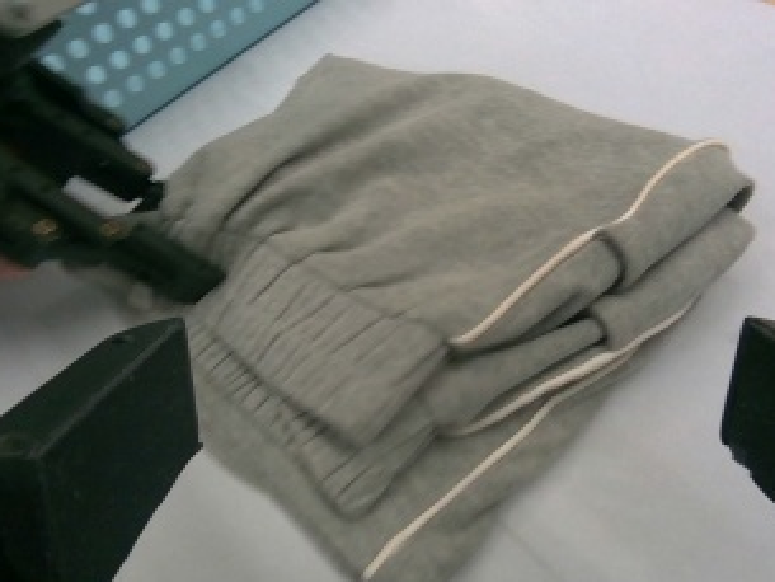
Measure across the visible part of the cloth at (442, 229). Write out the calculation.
Real span ≈ 20.5 cm
Edges: (230, 466), (558, 101)
Apparent span = √((558 - 230)² + (466 - 101)²) = 491 px
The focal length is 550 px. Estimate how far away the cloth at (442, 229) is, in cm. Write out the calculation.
Distance from the camera = focal length × real span / apparent span = 550 × 20.5 / 491 = 23.0 cm
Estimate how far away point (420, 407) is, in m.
0.172
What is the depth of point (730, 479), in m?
0.177
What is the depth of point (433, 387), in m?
0.172
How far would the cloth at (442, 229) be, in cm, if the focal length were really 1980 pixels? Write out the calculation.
Distance from the camera = focal length × real span / apparent span = 1980 × 20.5 / 491 = 82.7 cm
